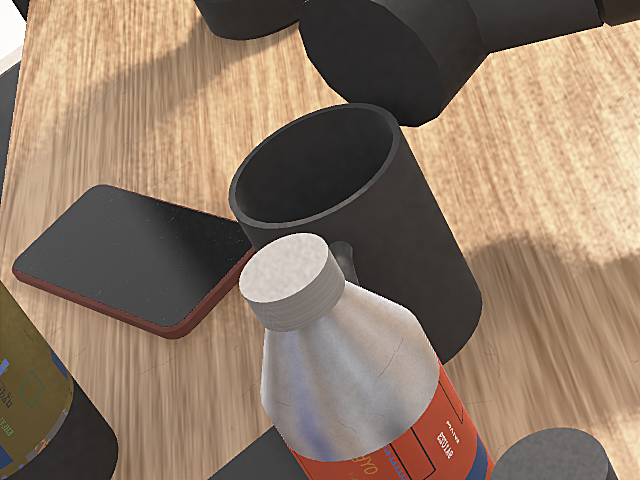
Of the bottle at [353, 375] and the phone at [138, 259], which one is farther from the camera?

the phone

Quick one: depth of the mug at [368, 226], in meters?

0.561 meters

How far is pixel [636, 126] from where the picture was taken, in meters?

0.670 meters

